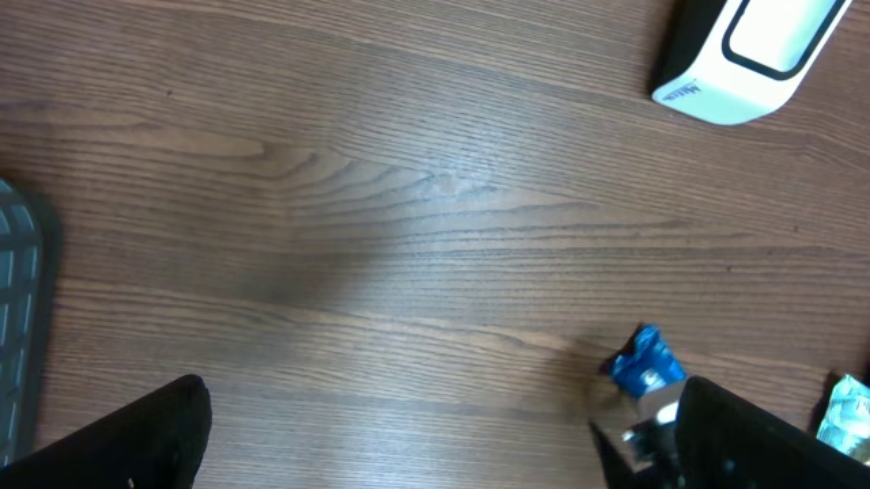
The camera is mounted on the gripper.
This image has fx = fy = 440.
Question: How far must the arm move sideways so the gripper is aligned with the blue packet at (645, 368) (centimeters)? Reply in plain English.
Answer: To line the gripper up with the blue packet at (645, 368), it needs to move 18.7 cm to the right.

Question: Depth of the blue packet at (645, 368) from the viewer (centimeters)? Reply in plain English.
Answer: Seen from the camera, the blue packet at (645, 368) lies at a depth of 39.6 cm.

